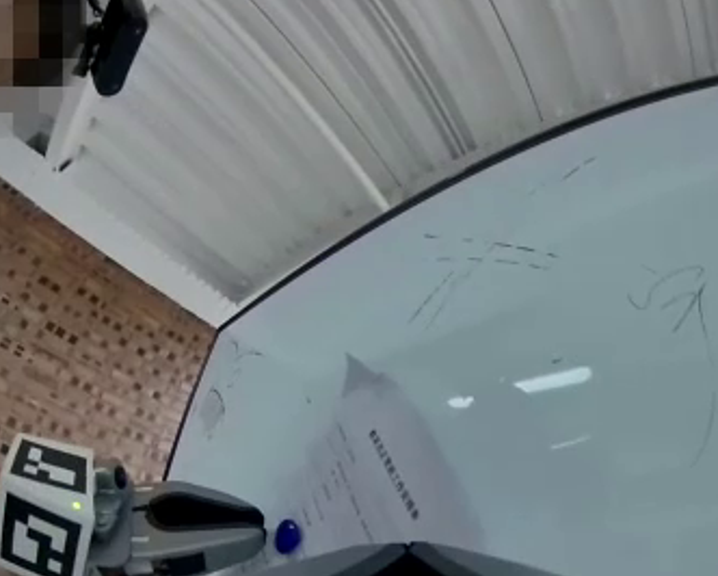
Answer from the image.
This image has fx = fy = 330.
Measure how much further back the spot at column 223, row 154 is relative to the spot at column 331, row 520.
by 153.6cm
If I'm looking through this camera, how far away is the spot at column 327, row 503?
I'd say 20.7cm.
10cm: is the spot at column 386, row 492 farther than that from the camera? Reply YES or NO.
YES
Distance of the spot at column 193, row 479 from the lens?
40.7cm, roughly.
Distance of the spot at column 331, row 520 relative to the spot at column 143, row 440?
roughly 190.3cm
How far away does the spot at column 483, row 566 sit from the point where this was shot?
Around 6.3cm.
